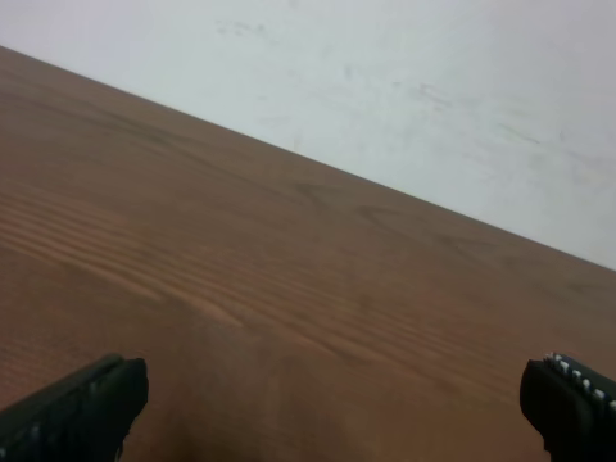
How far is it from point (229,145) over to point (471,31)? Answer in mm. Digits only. 339
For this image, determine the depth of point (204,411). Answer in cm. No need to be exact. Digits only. 25
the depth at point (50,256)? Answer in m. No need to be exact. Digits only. 0.32
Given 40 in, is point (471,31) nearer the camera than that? yes
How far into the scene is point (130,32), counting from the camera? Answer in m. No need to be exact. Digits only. 0.56
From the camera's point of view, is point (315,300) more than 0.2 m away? yes
